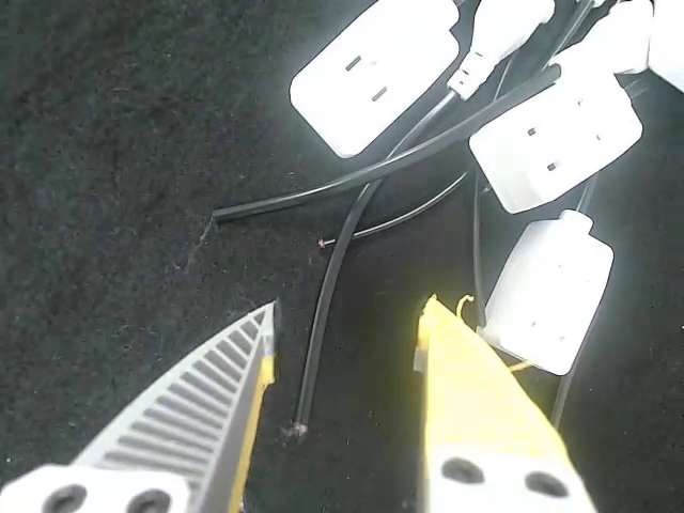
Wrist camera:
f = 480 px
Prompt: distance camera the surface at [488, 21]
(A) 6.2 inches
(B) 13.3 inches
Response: (A) 6.2 inches

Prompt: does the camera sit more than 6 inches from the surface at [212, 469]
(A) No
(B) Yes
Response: (A) No

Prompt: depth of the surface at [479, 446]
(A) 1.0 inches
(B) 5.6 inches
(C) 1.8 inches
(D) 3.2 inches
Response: (D) 3.2 inches

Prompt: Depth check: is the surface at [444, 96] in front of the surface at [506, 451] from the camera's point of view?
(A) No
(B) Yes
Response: (A) No

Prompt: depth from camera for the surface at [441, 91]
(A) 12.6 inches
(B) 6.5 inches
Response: (B) 6.5 inches

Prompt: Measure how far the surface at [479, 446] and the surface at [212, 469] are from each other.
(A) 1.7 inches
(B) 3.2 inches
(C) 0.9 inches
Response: (A) 1.7 inches

